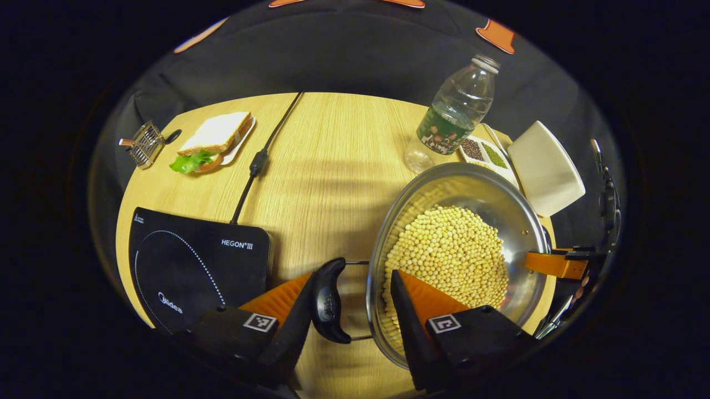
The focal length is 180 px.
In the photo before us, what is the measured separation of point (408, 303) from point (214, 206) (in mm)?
239

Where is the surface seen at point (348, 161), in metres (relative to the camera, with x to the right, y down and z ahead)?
(-0.008, -0.061, 0.231)

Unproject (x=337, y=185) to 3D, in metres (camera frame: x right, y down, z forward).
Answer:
(-0.021, -0.022, 0.213)

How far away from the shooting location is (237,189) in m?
0.193

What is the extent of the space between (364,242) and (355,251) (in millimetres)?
15

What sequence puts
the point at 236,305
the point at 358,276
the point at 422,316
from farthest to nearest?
the point at 358,276 → the point at 236,305 → the point at 422,316

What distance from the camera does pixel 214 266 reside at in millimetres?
122

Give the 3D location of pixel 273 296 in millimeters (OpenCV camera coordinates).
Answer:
(-52, 69, 91)

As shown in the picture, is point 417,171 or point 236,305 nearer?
point 236,305

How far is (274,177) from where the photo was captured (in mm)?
207

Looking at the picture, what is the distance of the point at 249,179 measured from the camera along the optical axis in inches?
7.28

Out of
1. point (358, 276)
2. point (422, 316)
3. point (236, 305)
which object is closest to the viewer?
point (422, 316)

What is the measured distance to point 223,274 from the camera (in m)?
0.121

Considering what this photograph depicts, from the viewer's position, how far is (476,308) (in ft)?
0.187

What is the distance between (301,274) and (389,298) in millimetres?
91

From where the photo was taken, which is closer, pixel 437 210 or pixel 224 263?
pixel 224 263

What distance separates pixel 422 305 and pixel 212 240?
192 mm

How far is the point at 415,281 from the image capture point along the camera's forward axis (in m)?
0.112

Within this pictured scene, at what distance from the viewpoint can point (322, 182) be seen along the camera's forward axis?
213 mm

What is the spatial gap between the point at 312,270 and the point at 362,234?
0.231 ft

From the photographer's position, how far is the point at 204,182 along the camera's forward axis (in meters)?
0.189

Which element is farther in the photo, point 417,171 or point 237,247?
point 417,171
